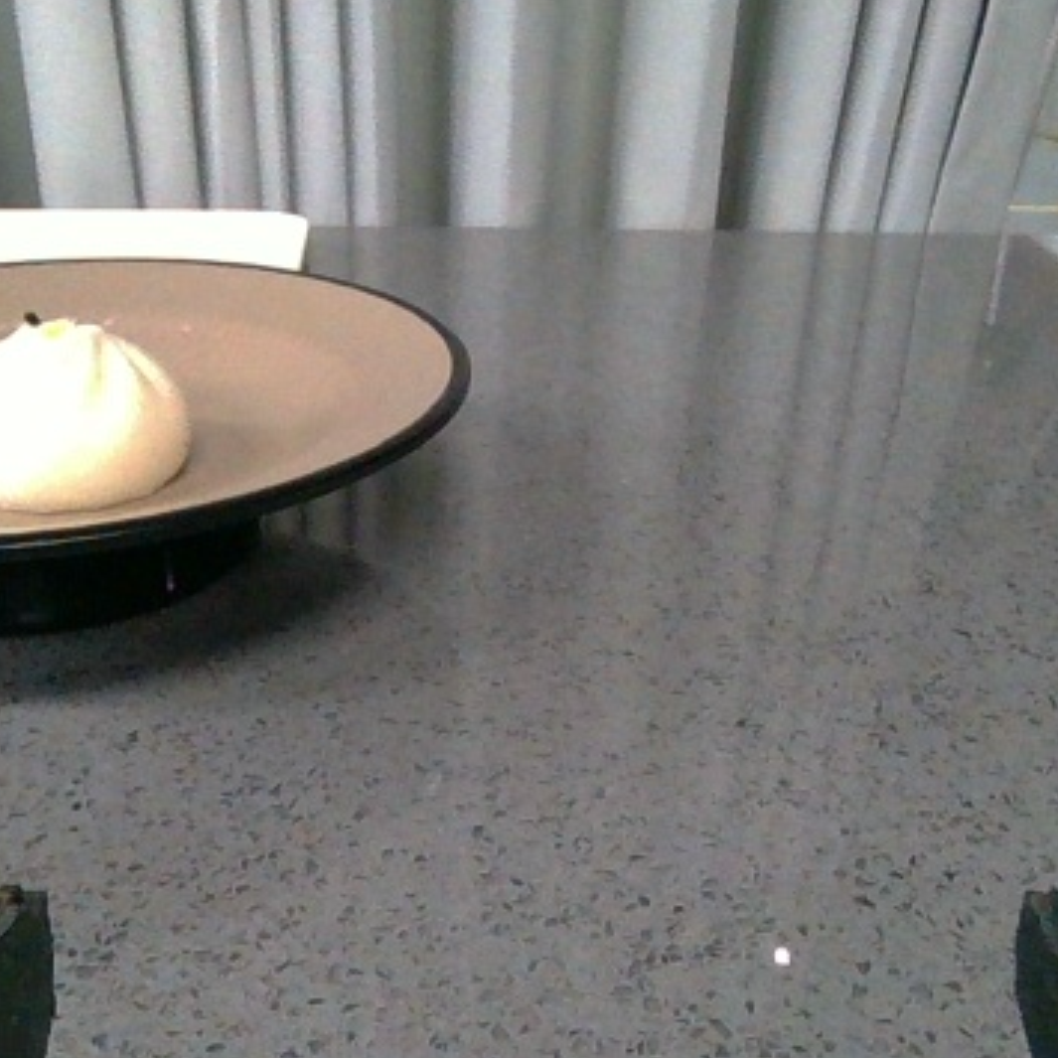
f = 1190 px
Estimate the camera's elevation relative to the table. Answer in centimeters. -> 13.7
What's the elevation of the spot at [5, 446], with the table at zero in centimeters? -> 4.1
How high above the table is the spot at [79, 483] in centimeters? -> 3.3
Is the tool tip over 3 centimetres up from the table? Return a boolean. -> true
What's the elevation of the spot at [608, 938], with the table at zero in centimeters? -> 0.0
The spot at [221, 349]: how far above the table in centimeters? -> 3.2
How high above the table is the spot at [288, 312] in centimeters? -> 4.2
